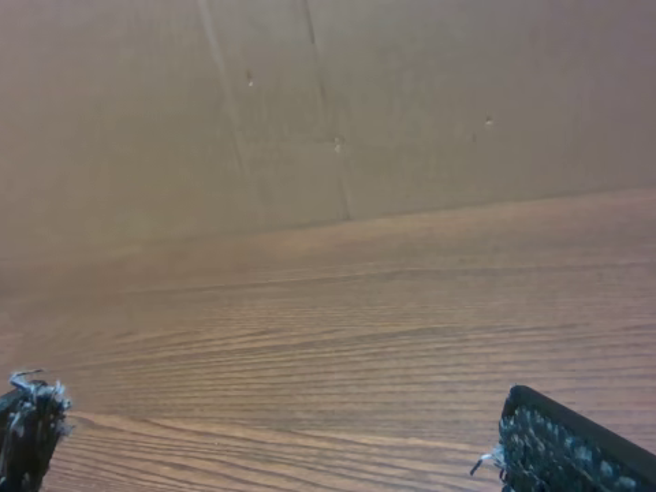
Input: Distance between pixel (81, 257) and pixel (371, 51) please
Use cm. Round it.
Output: 62 centimetres
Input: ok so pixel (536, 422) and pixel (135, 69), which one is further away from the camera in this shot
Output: Pixel (135, 69)
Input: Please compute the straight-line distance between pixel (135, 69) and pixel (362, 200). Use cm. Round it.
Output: 39 centimetres
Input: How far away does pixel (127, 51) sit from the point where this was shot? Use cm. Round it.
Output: 62 centimetres
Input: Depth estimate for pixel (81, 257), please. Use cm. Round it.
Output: 79 centimetres
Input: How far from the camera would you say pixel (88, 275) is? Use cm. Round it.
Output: 70 centimetres
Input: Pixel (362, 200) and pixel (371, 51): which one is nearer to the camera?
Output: Pixel (371, 51)
